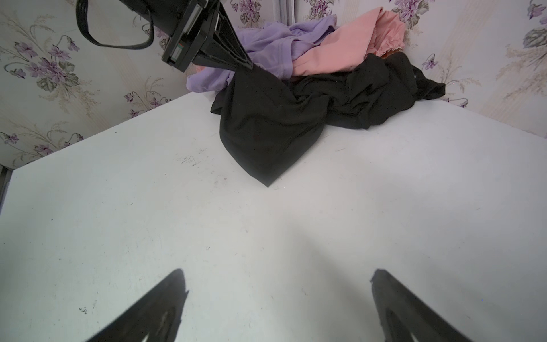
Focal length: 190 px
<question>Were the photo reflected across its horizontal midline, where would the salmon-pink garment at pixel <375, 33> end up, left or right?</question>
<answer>Right.</answer>
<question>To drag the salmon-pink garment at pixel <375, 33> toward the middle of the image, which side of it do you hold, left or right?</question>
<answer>Left.</answer>
